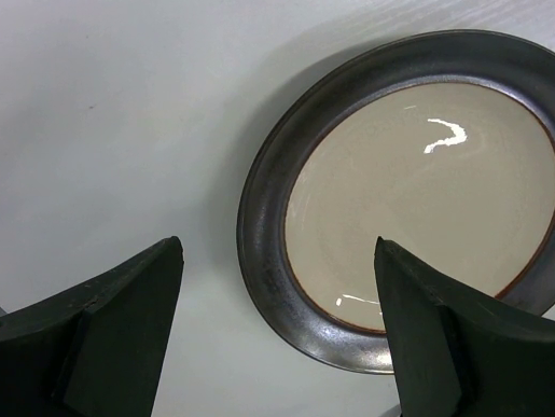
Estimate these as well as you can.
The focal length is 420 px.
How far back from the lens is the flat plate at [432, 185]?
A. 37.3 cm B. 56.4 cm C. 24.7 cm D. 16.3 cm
C
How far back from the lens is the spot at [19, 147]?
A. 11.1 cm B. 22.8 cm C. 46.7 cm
B
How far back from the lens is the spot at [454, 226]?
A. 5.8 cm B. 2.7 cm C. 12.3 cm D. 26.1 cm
D
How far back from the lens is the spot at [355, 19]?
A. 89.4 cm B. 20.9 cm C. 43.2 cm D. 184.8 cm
B
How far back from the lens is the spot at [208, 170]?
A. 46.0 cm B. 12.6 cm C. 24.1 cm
C
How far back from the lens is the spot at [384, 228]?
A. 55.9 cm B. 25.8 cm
B
